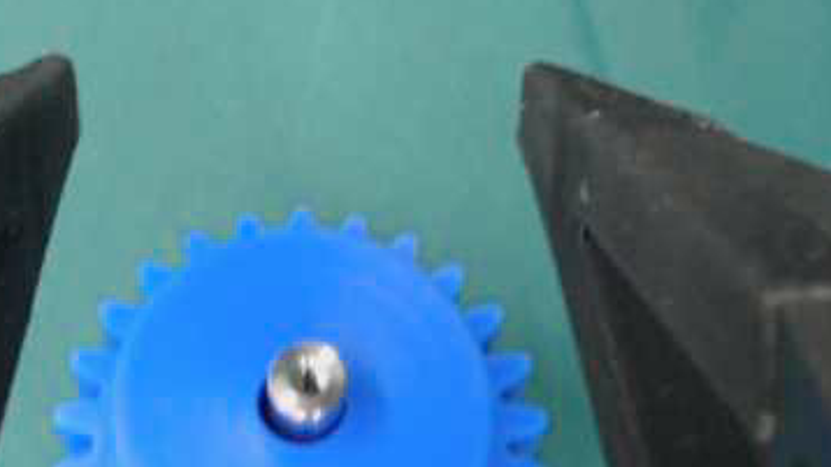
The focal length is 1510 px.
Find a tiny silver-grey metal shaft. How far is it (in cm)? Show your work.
Location: (302, 386)
Edges: (304, 342), (304, 440)
Span in pixels = 440 - 342 = 98 px
Real span: about 1.4 cm
Distance = focal length * real span / span in pixels = 1510 * 1.4 / 98 = 21.6 cm
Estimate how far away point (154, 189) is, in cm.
29.9
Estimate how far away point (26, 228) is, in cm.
13.9
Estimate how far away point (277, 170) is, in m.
0.302
